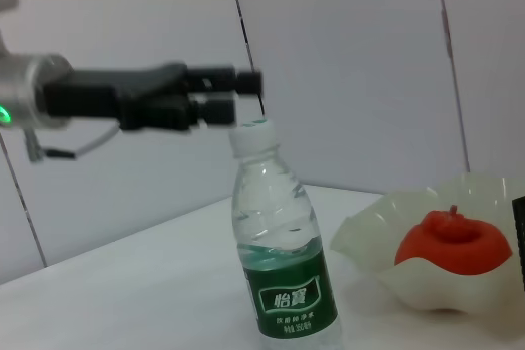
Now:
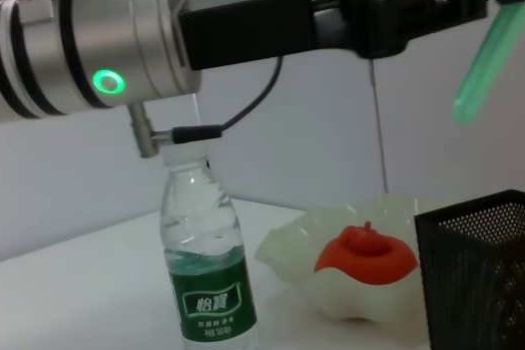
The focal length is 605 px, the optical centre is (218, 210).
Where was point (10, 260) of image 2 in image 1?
[84, 255]
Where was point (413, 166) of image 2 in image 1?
[498, 142]
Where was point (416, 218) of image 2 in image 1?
[514, 202]
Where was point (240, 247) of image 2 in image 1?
[317, 238]
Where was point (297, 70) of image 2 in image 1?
[365, 47]
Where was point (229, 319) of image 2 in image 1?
[309, 314]
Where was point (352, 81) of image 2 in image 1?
[427, 55]
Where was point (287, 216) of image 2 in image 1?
[363, 201]
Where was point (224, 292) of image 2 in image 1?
[303, 286]
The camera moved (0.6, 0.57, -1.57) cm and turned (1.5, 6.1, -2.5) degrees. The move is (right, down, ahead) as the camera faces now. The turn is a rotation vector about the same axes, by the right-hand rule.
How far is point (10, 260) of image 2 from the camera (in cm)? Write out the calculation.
In image 1: (84, 255)
Lens distortion: small
With the camera's turn undone = (84, 255) rotated by (-1.5, -6.1, 2.5) degrees = (12, 265)
Disparity in y = 265 − 260 = 5 px, too small to triangulate
Depth by eye ≈ 87.0 cm
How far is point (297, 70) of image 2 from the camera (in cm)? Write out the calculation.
In image 1: (365, 47)
Lens distortion: small
With the camera's turn undone = (365, 47) rotated by (-1.5, -6.1, 2.5) degrees = (304, 72)
Disparity in x = 304 − 297 = 7 px, too small to triangulate
Depth by eye ≈ 75.7 cm
